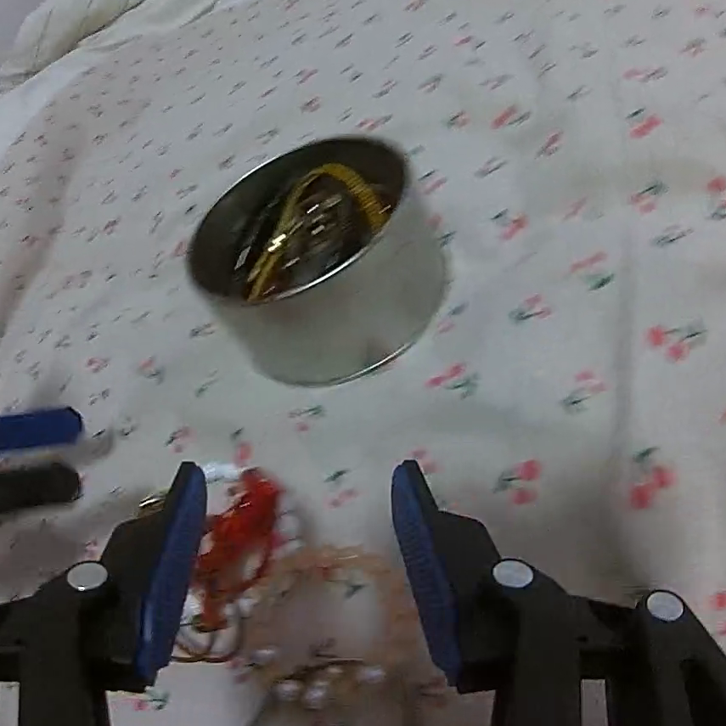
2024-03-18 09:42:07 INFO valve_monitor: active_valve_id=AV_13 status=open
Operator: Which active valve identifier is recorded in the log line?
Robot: The recorded active valve identifier is AV_13.
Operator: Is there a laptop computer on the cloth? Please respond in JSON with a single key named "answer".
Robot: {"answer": "no"}
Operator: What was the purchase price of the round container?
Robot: The photo cannot show that.
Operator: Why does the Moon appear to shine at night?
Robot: The Moon appears to shine because it reflects light from the Sun.
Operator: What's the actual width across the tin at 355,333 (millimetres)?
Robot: About 83 millimeters.
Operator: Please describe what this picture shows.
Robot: A round metal tin holding assorted small items stands on a white cloth with a cherry pattern, while red, pale and beaded jewellery-like items lie near black and blue gripper jaws.
